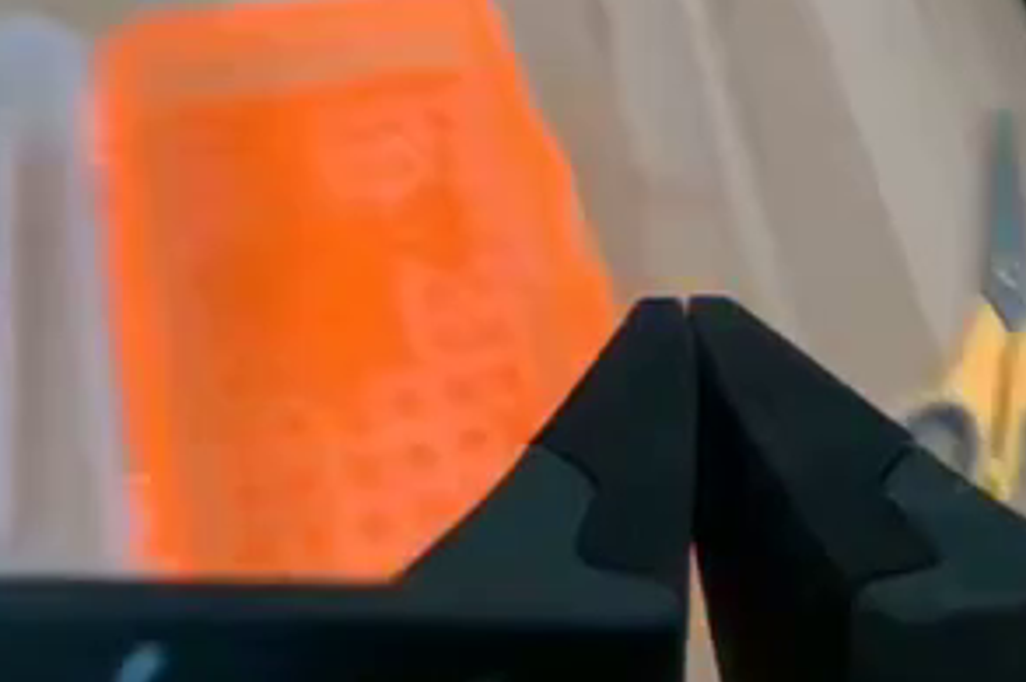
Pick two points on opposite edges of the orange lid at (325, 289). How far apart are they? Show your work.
Physical span ≈ 14.6 cm
Opposite edges: (115, 311), (596, 262)
Span in the image = √((596 - 115)² + (311 - 262)²) = 483 px
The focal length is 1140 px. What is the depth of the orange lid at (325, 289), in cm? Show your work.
Distance from the camera = focal length · physical span / span in the image = 1140 · 14.6 / 483 = 34.5 cm
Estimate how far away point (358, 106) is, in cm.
41.0
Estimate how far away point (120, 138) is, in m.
0.374
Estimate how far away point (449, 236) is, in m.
0.386
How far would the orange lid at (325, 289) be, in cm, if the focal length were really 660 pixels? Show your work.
Distance from the camera = focal length · physical span / span in the image = 660 · 14.6 / 483 = 20.0 cm
